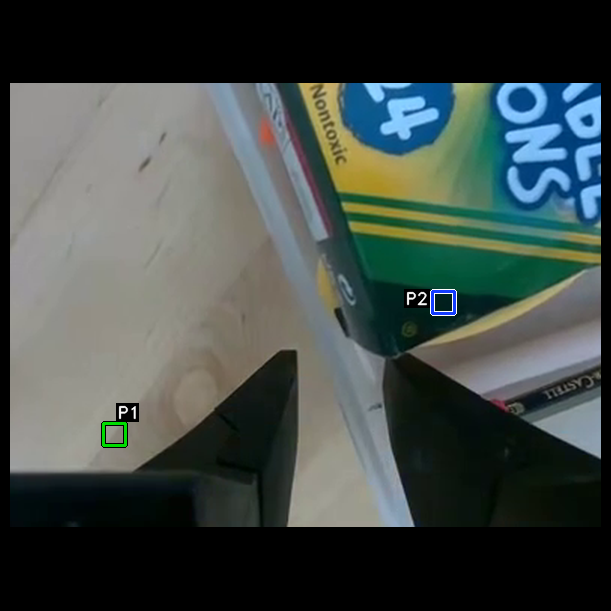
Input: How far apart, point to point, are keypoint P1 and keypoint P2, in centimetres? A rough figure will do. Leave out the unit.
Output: 9
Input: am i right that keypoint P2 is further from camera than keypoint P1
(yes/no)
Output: no
